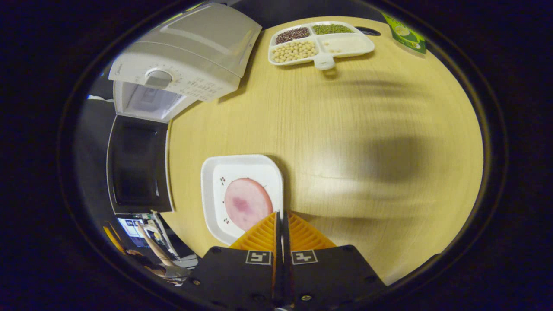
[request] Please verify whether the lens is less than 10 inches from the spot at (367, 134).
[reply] yes
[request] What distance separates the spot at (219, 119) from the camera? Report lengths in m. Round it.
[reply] ~0.22 metres
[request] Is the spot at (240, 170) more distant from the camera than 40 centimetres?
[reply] no
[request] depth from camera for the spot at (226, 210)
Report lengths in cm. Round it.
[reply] ~18 centimetres
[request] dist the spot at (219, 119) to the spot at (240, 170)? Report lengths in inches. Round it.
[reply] ~5 inches
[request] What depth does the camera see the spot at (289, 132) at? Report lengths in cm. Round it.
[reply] ~15 centimetres
